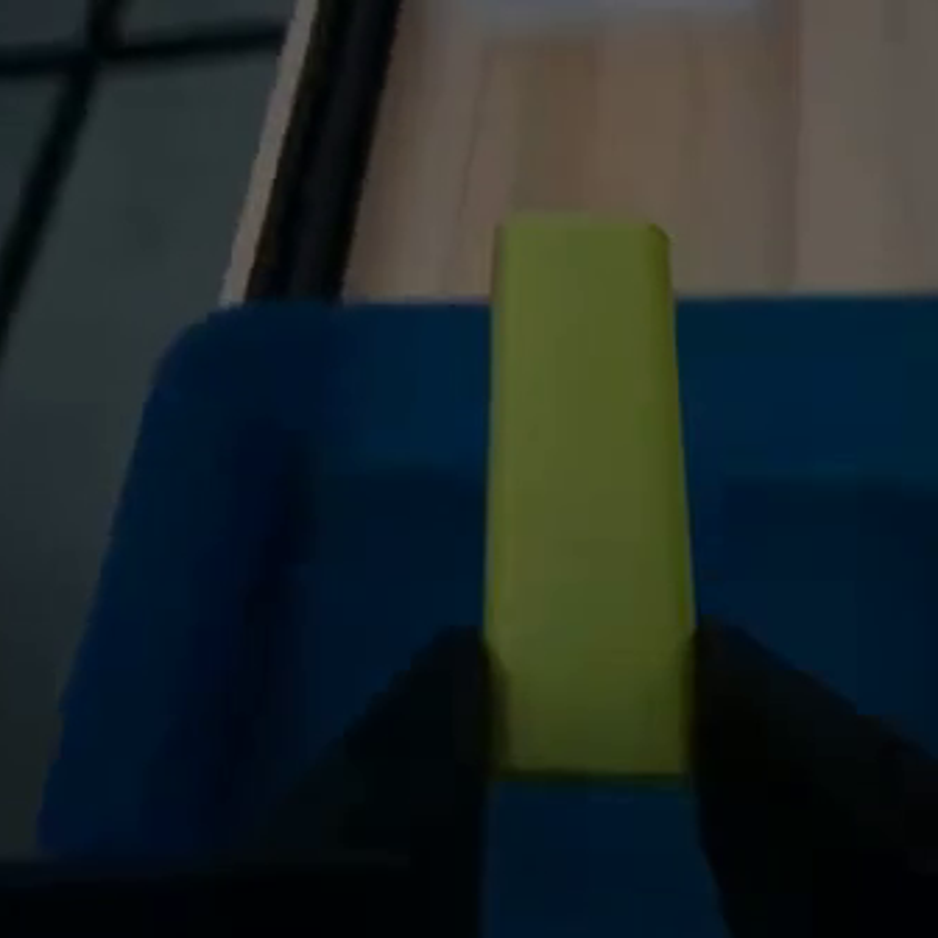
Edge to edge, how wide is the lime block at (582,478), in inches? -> Just about 0.9 inches.
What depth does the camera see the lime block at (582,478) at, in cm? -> It's roughly 10.5 centimeters from the lens.
